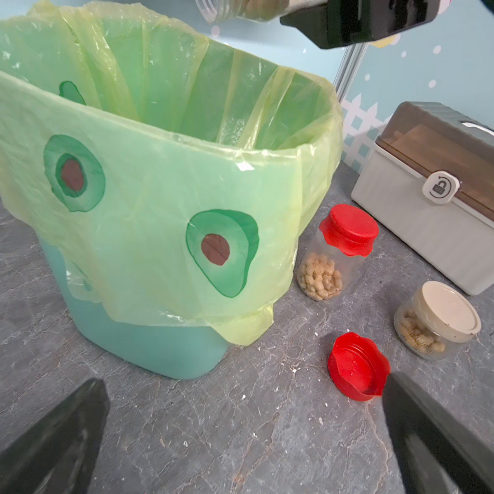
Counting only the direction the gripper points, the green bag seen at (142, 129) is ahead of the jaw tips by 5.8 cm.
For alignment with the green bag seen at (142, 129), the direction of travel is left.
As shown by the wrist cam, the gripper reaches the green bag seen at (142, 129) in aim by moving up.
